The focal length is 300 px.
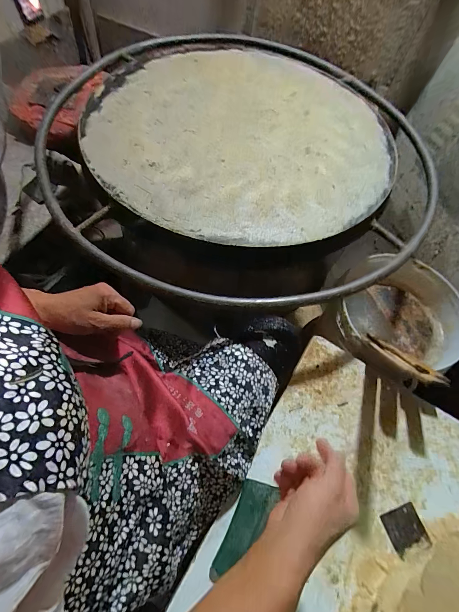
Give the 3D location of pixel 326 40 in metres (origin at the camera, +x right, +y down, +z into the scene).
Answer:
(0.268, -0.732, 0.832)

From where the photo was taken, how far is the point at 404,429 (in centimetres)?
54.8

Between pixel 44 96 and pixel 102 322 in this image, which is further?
pixel 44 96

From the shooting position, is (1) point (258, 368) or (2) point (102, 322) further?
(1) point (258, 368)

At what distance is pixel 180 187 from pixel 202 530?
0.549 metres

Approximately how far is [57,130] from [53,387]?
93.2 cm

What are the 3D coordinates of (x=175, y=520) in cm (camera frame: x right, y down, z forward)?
(-7.0, 27.9, 39.2)

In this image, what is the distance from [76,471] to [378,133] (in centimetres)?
80.8

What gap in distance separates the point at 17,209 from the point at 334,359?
817mm

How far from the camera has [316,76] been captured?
755 millimetres

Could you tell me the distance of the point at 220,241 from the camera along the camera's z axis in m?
0.480

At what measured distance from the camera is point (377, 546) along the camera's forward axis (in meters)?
0.460

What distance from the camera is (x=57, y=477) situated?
173mm

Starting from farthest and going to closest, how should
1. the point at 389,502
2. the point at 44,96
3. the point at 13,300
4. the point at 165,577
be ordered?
the point at 44,96
the point at 389,502
the point at 165,577
the point at 13,300

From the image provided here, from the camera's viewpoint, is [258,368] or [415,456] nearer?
[258,368]

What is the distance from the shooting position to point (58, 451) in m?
0.181

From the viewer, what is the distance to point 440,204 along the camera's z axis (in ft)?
2.792

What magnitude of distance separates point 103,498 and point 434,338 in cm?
73.7

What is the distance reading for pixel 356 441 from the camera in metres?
0.533

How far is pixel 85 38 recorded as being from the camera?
1189 mm

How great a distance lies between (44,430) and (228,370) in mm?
307

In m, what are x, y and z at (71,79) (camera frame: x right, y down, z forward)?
(-0.477, -0.683, 0.911)

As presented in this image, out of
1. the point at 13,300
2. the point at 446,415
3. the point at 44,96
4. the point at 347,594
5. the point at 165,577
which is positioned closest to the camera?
the point at 13,300
